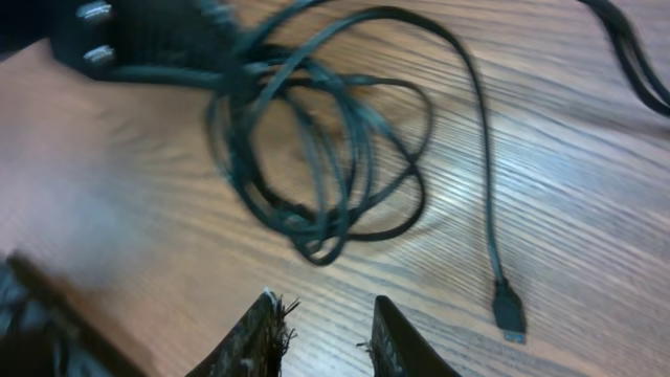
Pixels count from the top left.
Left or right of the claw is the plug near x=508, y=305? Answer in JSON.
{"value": "right"}
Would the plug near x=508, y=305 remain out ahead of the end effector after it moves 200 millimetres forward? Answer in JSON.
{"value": false}
